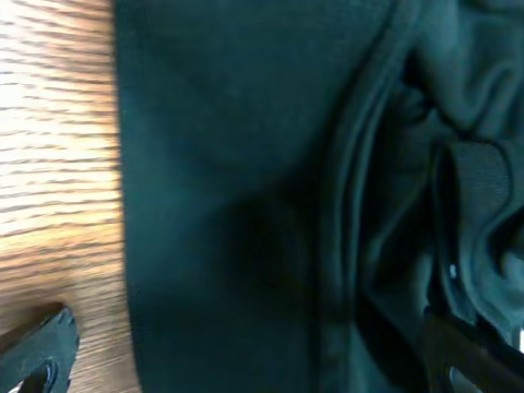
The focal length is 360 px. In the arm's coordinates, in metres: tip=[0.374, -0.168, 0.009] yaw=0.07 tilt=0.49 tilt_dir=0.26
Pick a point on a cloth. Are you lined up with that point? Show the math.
Cloth: pixel (347, 127)
Going straight down, the gripper lands at: (215, 281)
Error right in the picture ≈ 0.041 m
Error up in the picture ≈ 0.047 m
Picture right, in the arm's axes = (cos(yaw), sin(yaw)) = (cos(0.07), sin(0.07)) = (0.998, 0.070)
Picture up, in the arm's axes = (-sin(yaw), cos(yaw)) = (-0.070, 0.998)
Move = error right × picture right + error up × picture up = 0.041 × (0.998, 0.070) + 0.047 × (-0.070, 0.998) = (0.038, 0.050) m
Target = tip + move = (0.374, -0.168) + (0.038, 0.050) = (0.412, -0.118) m
Distance to move = √(0.038² + 0.050²) = 0.063 m
Lined up (within 0.02 m)? 0.063 ≥ 0.02, so no
